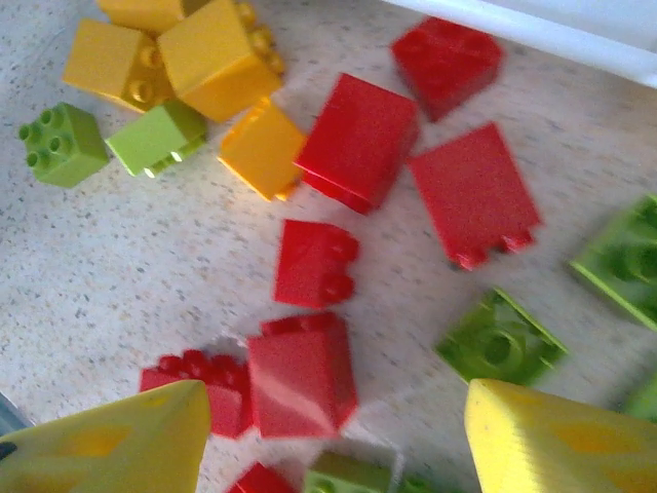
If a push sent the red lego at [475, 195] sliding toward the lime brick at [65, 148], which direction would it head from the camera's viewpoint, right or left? Left.
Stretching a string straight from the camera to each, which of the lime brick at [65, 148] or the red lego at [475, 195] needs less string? The red lego.
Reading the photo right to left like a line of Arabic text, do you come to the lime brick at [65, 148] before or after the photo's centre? After.
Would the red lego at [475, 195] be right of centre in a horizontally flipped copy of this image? No.
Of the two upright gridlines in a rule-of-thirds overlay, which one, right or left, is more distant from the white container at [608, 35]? Left.
